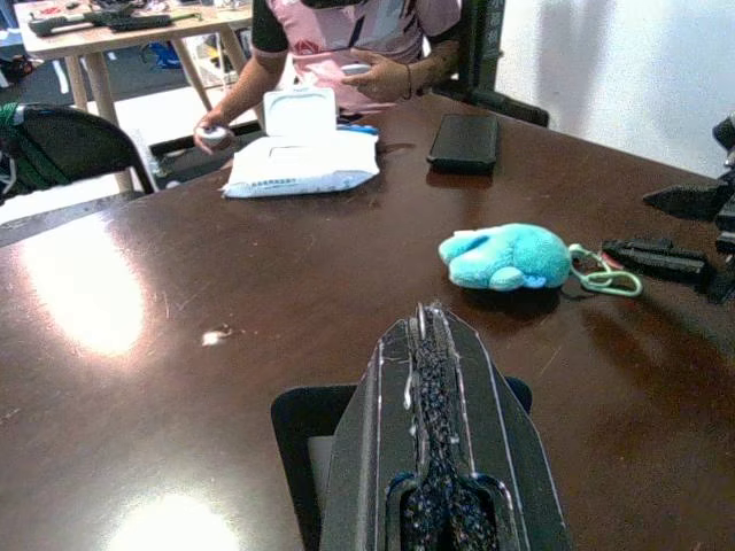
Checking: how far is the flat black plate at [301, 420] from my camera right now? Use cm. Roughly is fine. 11
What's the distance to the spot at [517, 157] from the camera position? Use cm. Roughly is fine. 54
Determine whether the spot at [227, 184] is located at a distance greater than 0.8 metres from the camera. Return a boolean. false
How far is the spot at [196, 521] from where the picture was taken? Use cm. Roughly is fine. 24
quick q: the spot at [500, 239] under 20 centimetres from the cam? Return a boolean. false
